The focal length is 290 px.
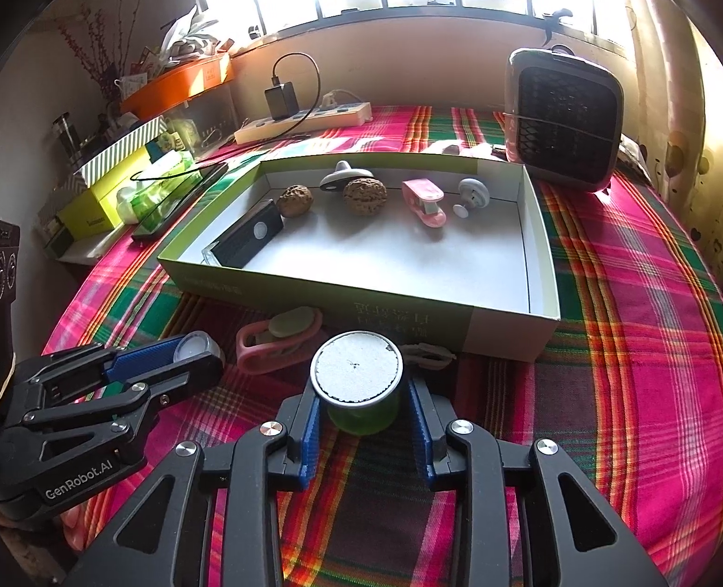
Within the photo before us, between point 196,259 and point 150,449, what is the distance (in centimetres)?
14.7

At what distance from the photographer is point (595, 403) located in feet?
0.32

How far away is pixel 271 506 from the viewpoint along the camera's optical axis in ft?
0.17

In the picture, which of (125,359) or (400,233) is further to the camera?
(400,233)

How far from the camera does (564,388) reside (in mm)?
107

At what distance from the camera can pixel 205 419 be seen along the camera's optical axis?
4.93 inches

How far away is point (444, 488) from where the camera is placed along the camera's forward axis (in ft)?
0.21

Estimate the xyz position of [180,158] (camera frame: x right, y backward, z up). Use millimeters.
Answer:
(-285, -352, 216)

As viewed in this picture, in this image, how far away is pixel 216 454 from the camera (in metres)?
0.07

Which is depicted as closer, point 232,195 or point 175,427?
point 175,427

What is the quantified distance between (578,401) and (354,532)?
0.12 meters

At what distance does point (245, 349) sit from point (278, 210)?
0.13 m

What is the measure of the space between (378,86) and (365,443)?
1.974 feet

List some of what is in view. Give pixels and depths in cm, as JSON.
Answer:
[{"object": "open box", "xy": [411, 315], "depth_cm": 11.9}, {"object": "green white-topped jar", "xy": [360, 385], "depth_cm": 9.6}]

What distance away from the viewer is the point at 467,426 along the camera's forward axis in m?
0.08

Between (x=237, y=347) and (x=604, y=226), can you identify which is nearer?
(x=237, y=347)

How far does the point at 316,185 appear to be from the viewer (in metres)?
0.25

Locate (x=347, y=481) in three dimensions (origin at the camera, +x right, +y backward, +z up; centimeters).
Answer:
(-0.6, -10.0, -7.7)
